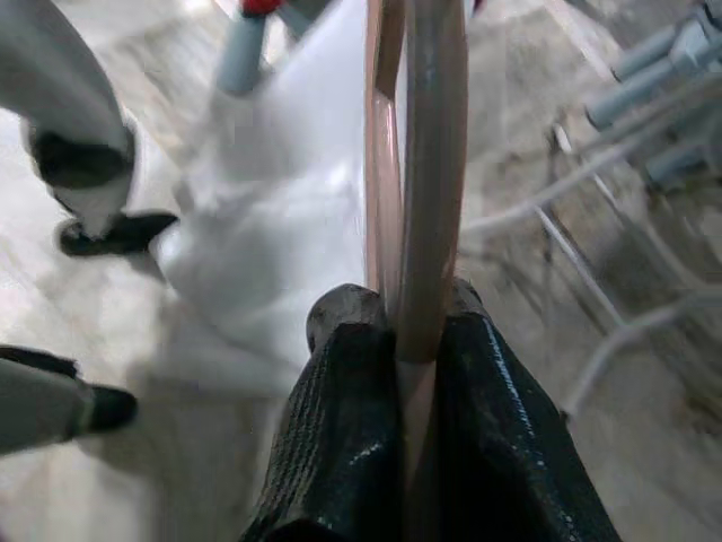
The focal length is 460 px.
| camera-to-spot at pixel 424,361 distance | 6.8 cm |
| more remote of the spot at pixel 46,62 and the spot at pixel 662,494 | the spot at pixel 662,494 |
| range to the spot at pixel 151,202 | 81.0 cm |
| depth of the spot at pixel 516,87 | 116.0 cm |
